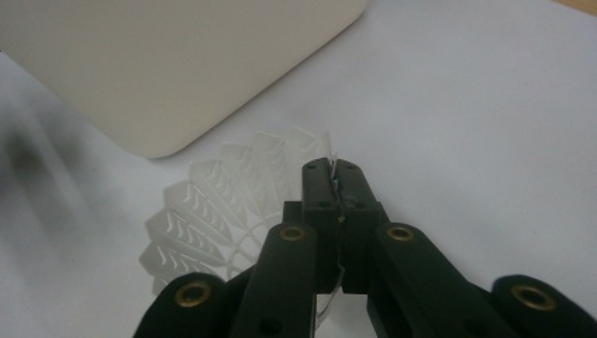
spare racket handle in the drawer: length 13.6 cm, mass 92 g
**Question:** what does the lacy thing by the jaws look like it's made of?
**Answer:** Thin white plastic

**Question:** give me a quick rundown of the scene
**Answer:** A black gripper with brass-coloured fasteners reaches in from the bottom, its jaws at the edge of a white shuttlecock with a lacy skirt. They're over a plain white surface. A smooth cream-coloured object sits at the top left.

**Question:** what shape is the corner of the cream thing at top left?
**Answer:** Rounded corner

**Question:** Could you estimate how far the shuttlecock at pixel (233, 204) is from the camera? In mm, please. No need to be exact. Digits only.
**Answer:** 170

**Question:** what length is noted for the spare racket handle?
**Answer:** The spare racket handle is noted as 13.6 cm long.

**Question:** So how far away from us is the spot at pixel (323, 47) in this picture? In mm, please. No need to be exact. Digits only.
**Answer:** 265

